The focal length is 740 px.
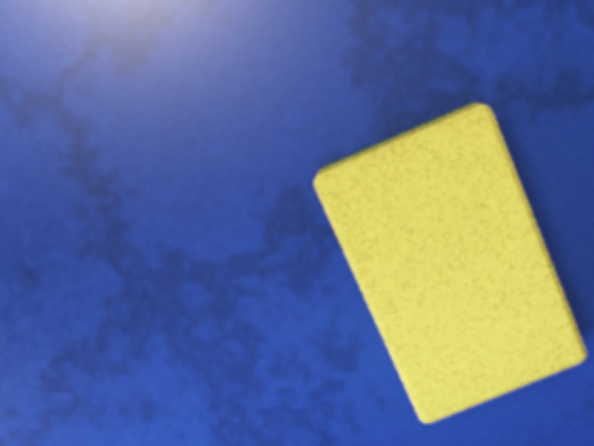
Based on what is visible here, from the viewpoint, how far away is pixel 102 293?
0.29m

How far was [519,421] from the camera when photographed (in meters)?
0.29

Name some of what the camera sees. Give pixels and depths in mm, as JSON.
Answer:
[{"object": "sponge", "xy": [451, 261], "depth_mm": 250}]

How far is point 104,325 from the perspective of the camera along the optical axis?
29.2cm

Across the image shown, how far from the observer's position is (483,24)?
0.26 meters

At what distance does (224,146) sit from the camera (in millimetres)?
274

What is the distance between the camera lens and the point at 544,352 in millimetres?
254
